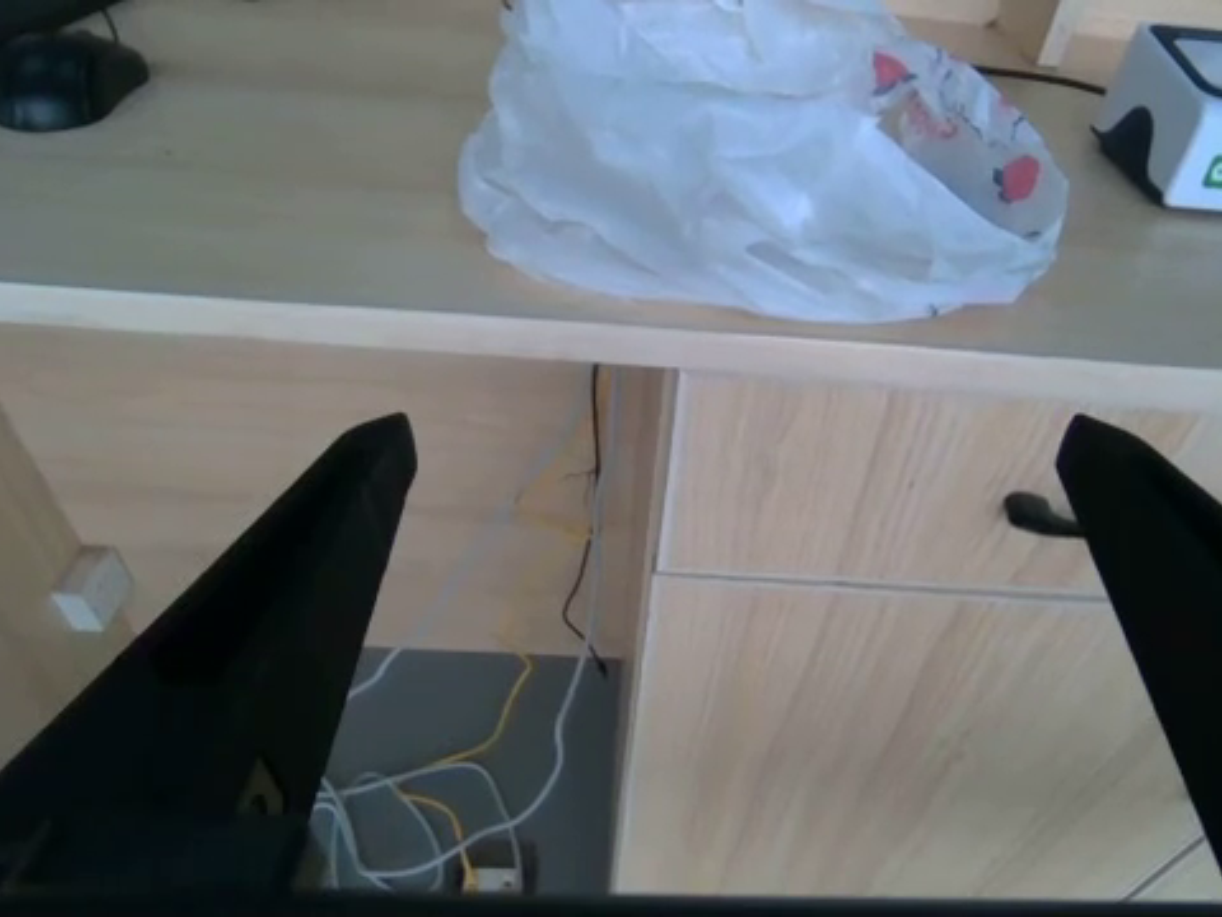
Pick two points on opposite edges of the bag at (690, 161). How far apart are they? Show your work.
Real size ~ 28.3 cm
Edge pixels: (462, 161), (1052, 161)
Size in the image = 1052 - 462 = 590 px
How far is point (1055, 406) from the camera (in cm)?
36.7
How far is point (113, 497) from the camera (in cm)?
104.0
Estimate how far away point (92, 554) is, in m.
1.087
